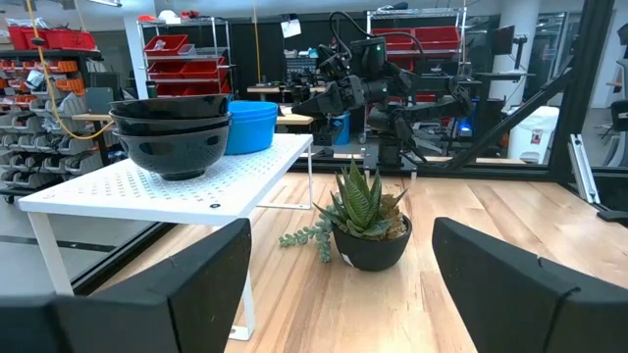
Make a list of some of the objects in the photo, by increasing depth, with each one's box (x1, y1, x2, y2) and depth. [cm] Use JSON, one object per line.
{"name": "black bowl", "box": [110, 111, 232, 136], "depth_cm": 28.9}
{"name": "black bowl", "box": [110, 94, 232, 120], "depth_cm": 29.5}
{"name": "black bowl", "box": [114, 126, 230, 180], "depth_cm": 30.8}
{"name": "potted succulent plant", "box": [280, 161, 412, 271], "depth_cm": 37.8}
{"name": "blue bowl", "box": [225, 110, 278, 155], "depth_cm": 45.0}
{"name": "red plastic bin", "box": [8, 26, 29, 50], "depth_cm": 237.0}
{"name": "red plastic bin", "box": [22, 27, 50, 50], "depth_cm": 237.1}
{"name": "red plastic bin", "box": [46, 29, 96, 51], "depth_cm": 242.7}
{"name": "black monitor", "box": [492, 25, 515, 55], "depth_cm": 347.3}
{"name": "white bucket", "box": [507, 106, 559, 164], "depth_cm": 352.3}
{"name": "red plastic bin", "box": [414, 26, 461, 50], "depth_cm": 355.8}
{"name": "white metal shelf", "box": [367, 8, 466, 20], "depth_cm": 403.5}
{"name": "red plastic bin", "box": [181, 57, 227, 80], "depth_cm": 422.6}
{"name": "red plastic bin", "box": [144, 34, 188, 57], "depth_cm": 424.5}
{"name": "red plastic bin", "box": [148, 61, 185, 79], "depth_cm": 431.5}
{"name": "red plastic bin", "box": [156, 84, 188, 96], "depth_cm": 434.3}

